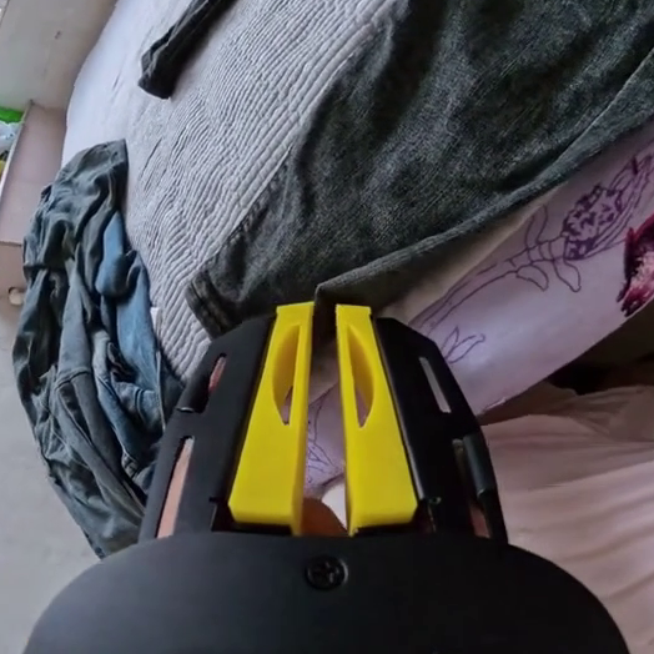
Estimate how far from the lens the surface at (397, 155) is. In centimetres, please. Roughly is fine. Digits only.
17

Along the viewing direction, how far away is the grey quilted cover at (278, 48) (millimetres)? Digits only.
240

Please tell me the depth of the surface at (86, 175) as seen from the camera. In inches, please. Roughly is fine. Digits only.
21

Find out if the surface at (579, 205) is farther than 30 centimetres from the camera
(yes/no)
no

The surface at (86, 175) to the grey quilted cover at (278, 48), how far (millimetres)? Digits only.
521

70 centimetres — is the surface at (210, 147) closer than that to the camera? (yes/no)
yes

